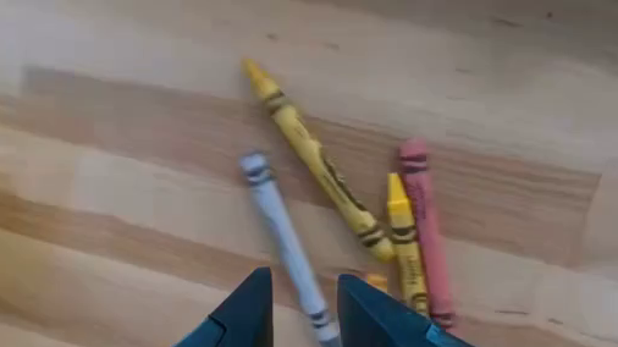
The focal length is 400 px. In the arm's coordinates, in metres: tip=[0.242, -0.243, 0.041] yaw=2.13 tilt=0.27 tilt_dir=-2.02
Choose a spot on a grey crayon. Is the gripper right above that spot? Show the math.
Grey crayon: pixel (282, 251)
Going straight down, the gripper lands at: (321, 249)
Error right in the image ≈ -0.016 m
Error up in the image ≈ -0.001 m
Image right, in the arm's axes = (cos(yaw), sin(yaw)) = (cos(2.13), sin(2.13)) = (-0.531, 0.848)
Image up, in the arm's axes = (-sin(yaw), cos(yaw)) = (-0.848, -0.531)
Move = error right * image right + error up * image up = -0.016 * (-0.531, 0.848) + (-0.001) * (-0.848, -0.531) = (0.009, -0.013) m
Target = tip + move = (0.242, -0.243) + (0.009, -0.013) = (0.251, -0.256) m
Length of the move = sqrt(0.009^2 + (-0.013)^2) = 0.016 m
Lined up (within 0.02 m)? 0.016 < 0.02, so yes
